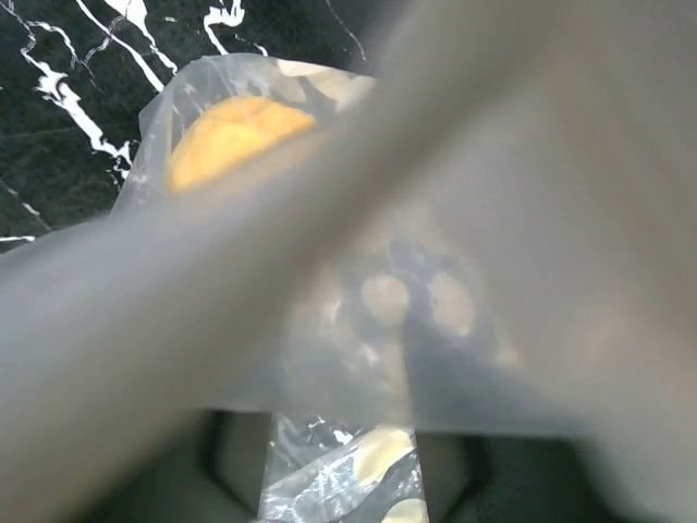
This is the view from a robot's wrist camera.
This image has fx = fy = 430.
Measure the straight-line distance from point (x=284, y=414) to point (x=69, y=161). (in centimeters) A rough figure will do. 17
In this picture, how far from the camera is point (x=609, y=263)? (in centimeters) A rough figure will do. 32
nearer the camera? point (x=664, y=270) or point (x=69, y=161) point (x=69, y=161)
